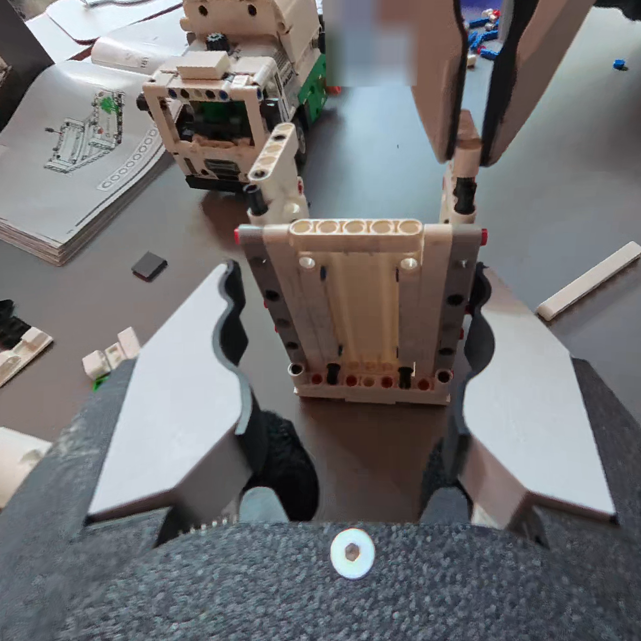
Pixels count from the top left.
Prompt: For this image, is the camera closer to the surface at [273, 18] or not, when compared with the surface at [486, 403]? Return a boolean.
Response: false

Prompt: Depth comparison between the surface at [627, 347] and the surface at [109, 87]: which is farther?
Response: the surface at [109, 87]

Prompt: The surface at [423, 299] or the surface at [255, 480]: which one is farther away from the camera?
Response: the surface at [255, 480]

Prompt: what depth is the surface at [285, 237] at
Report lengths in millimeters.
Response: approx. 110mm

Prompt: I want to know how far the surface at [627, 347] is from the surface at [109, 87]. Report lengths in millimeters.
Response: approx. 424mm

